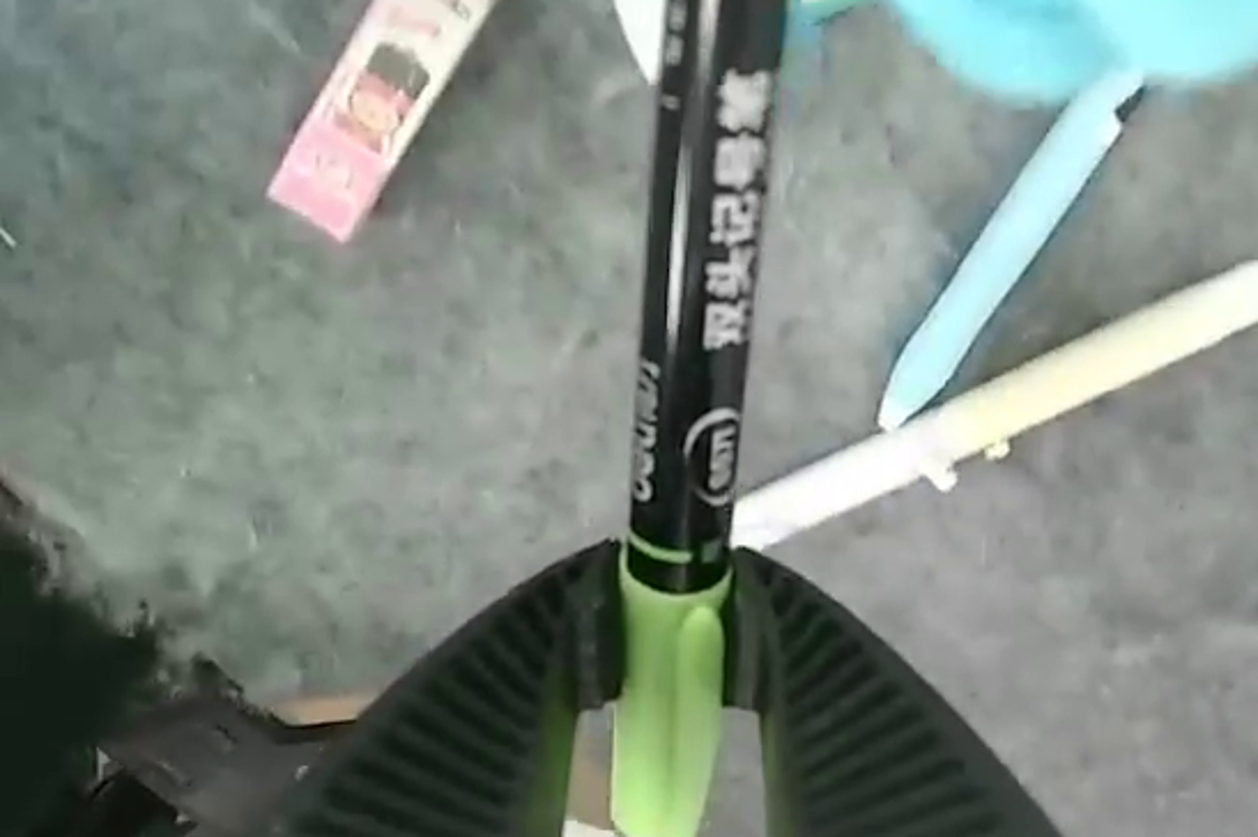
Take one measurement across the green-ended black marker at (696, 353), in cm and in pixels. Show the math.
Actual size ~ 1.2 cm
Endpoints: (640, 348), (748, 358)
Size in pixels = sqrt((748 - 640)**2 + (358 - 348)**2) = 108 px
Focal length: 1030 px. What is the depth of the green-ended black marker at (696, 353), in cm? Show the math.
Distance from the camera = focal length * actual size / size in pixels = 1030 * 1.2 / 108 = 11.4 cm
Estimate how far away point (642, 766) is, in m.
0.134
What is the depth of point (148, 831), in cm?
26.7
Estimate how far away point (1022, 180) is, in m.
0.200
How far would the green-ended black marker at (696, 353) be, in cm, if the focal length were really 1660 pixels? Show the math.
Distance from the camera = focal length * actual size / size in pixels = 1660 * 1.2 / 108 = 18.4 cm
